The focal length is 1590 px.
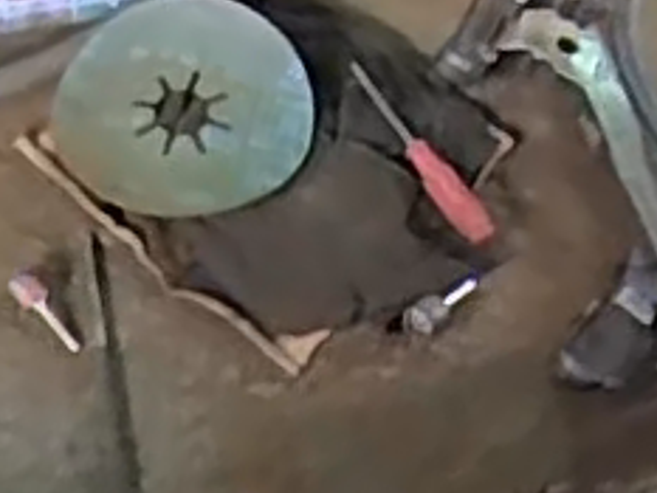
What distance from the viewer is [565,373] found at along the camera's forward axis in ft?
2.106

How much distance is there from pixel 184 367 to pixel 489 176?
0.528 ft

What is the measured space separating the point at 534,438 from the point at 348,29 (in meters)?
0.215

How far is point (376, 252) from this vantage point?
2.158 feet

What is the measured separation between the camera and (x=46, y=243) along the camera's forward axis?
65.5cm

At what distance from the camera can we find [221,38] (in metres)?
0.697

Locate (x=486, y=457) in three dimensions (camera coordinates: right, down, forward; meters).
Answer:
(0.061, 0.082, 0.623)

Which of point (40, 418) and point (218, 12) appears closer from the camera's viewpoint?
point (40, 418)

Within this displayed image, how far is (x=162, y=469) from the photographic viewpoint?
607 mm

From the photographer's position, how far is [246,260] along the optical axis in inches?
25.73

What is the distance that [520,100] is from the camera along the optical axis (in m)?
0.717

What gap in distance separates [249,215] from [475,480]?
0.468 ft

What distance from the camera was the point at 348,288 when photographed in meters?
0.651

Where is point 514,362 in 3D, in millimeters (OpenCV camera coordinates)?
(75, 47, 647)

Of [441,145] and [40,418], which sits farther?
[441,145]

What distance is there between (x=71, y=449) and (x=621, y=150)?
0.880 feet

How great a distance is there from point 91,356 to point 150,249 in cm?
5.3

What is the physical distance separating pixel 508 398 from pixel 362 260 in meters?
0.082

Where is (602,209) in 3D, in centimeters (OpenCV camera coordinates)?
(11.9, -1.6, 70.1)

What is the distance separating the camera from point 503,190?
0.692 m
